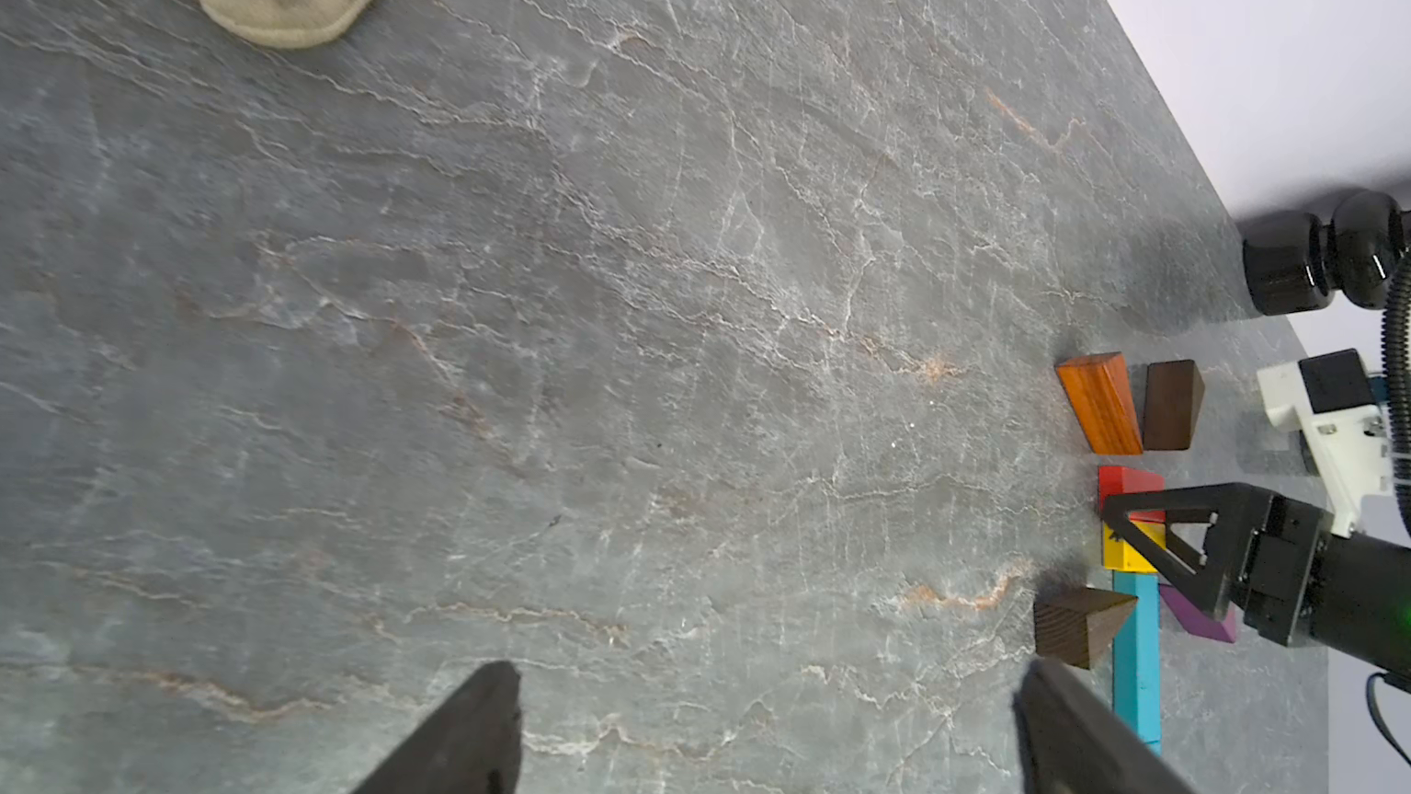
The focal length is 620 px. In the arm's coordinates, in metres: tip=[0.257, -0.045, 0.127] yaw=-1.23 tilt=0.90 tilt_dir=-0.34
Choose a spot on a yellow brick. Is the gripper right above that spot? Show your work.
Yellow brick: pixel (1120, 557)
Going straight down, the gripper lands at: (519, 588)
Gap right in the picture ≈ 0.354 m
Gap up in the picture ≈ -0.017 m, after correcting for the viewing angle (in raw pixels, the point is above the landing spot)
Picture right, in the arm's axes = (cos(yaw), sin(yaw)) = (cos(-1.23), sin(-1.23)) = (0.334, -0.942)
Picture up, in the arm's axes = (-sin(yaw), cos(yaw)) = (0.942, 0.334)
Move = gap right × picture right + gap up × picture up = 0.354 × (0.334, -0.942) + (-0.017) × (0.942, 0.334) = (0.102, -0.339) m
Target = tip + move = (0.257, -0.045) + (0.102, -0.339) = (0.359, -0.384) m
Distance to move = √(0.102² + (-0.339)²) = 0.354 m
Lined up (within 0.02 m)? 0.354 ≥ 0.02, so no
